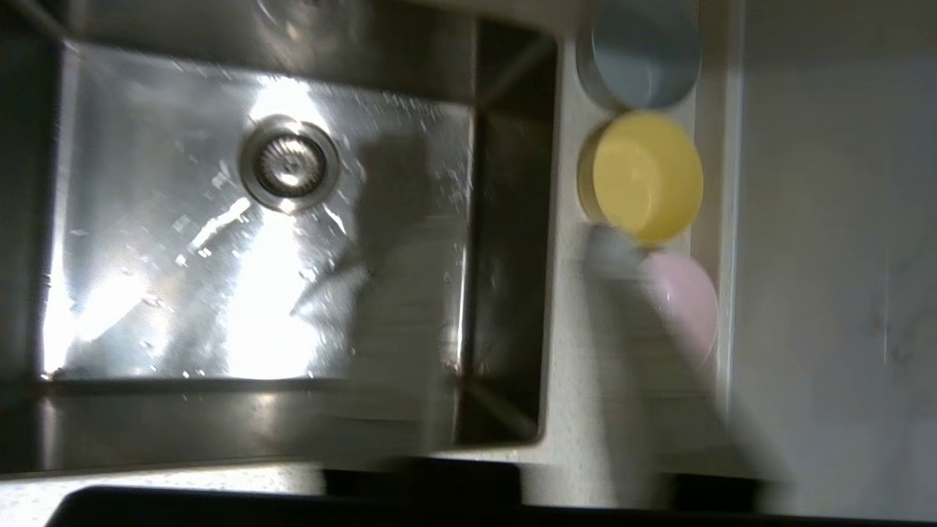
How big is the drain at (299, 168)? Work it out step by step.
Actual span ≈ 11.7 cm
Endpoints: (242, 151), (335, 179)
Span in pixels = √((335 - 242)² + (179 - 151)²) = 97 px
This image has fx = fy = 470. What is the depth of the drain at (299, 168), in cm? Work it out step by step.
Distance from the camera = focal length · actual span / span in pixels = 470 · 11.7 / 97 = 56.7 cm
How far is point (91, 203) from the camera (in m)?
0.530
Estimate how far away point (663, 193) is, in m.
0.489
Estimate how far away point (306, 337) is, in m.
0.598
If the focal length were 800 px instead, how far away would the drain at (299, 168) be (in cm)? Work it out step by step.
Distance from the camera = focal length · actual span / span in pixels = 800 · 11.7 / 97 = 96.5 cm
